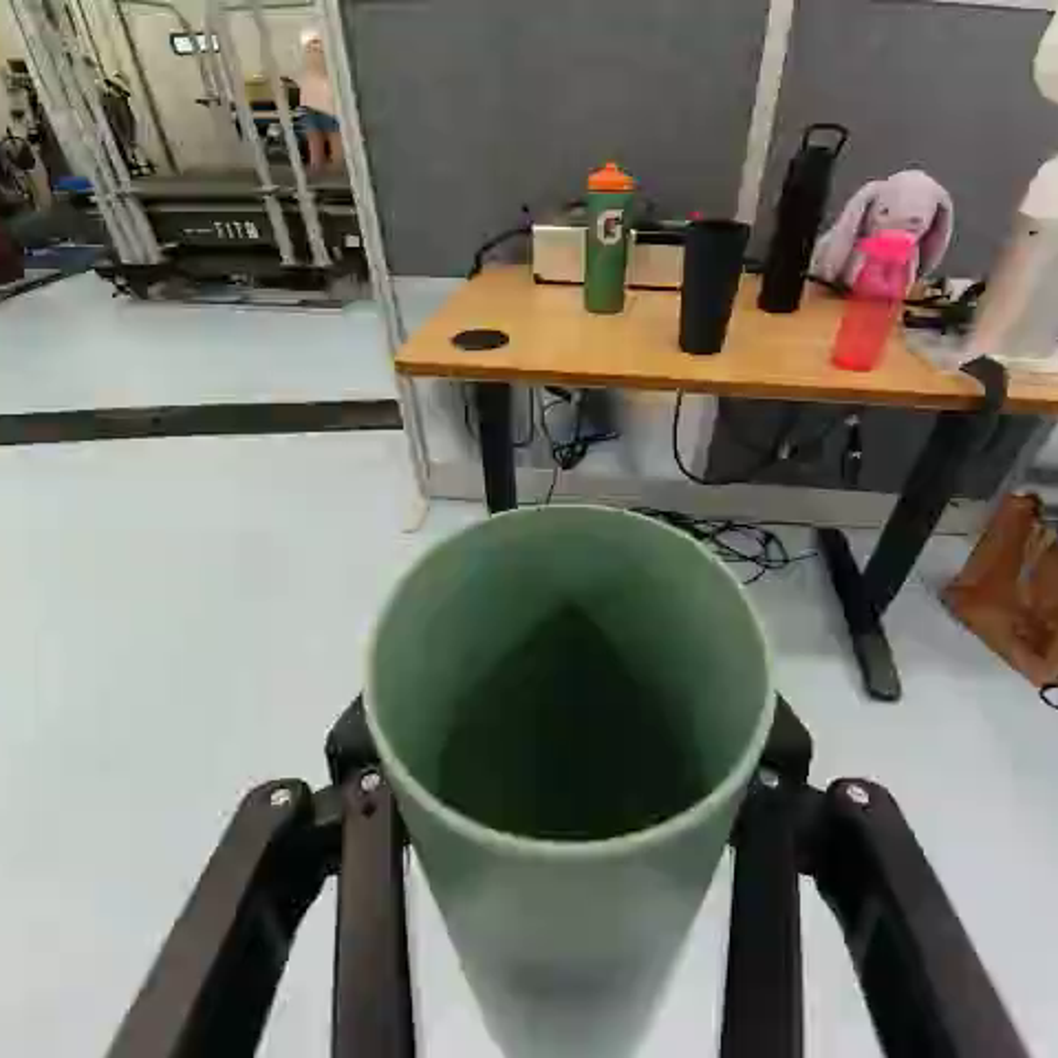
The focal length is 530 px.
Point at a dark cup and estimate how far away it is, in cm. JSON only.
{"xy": [717, 243], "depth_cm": 69.4}
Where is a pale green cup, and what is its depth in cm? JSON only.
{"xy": [569, 699], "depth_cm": 15.8}
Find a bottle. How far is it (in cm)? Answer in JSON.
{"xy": [609, 186], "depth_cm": 82.1}
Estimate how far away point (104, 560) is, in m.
1.409
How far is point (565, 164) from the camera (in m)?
1.123
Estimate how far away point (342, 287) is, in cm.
309.4
